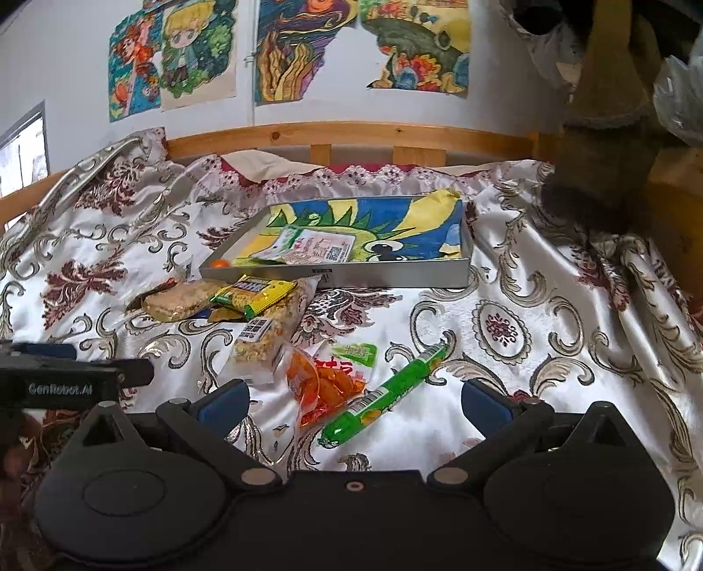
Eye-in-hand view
Give an estimate of the distance between the green sausage stick located at x=382, y=395 and the spot at pixel x=629, y=282.
272 mm
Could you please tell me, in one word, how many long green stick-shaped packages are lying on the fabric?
One
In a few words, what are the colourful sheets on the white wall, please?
Colourful drawings or paintings
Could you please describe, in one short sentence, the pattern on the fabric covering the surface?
The pale fabric has dark red floral motifs and grey-gold scrolls.
